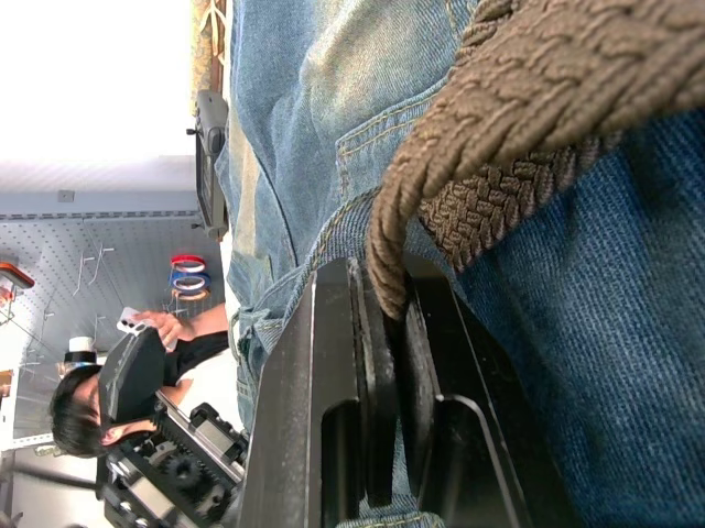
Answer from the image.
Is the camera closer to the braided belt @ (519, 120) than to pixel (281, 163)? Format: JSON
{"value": true}
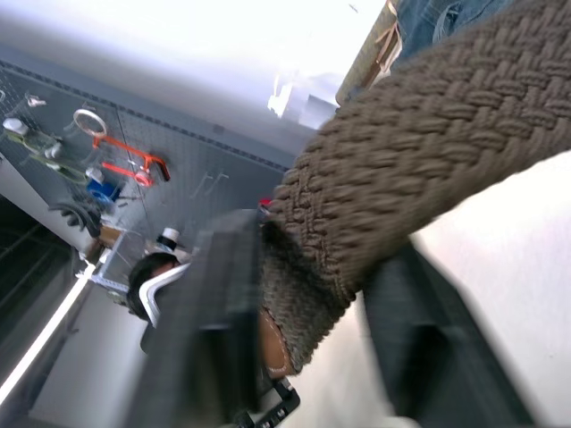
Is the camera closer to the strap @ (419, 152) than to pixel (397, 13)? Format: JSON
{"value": true}
